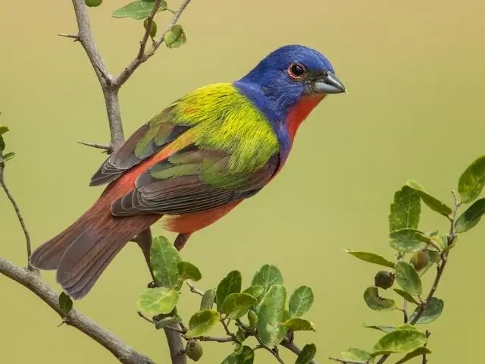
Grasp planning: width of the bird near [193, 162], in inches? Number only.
1.8
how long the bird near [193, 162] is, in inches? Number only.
5.3
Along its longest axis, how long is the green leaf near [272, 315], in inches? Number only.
0.7
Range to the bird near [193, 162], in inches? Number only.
16.0
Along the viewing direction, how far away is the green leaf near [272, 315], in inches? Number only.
12.4
